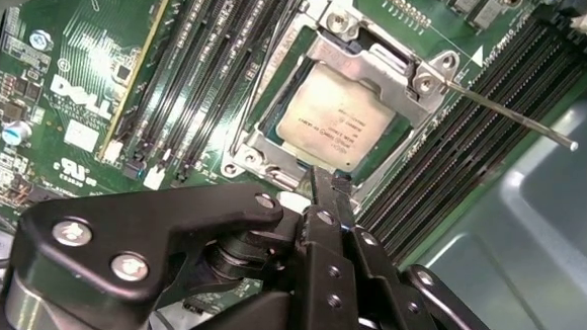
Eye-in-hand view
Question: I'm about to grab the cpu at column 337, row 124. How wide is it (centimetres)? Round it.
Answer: 4 centimeters.

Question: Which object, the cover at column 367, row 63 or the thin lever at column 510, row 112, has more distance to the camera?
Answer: The cover.

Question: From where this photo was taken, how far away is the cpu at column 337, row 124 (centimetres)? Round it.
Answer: 18 centimeters.

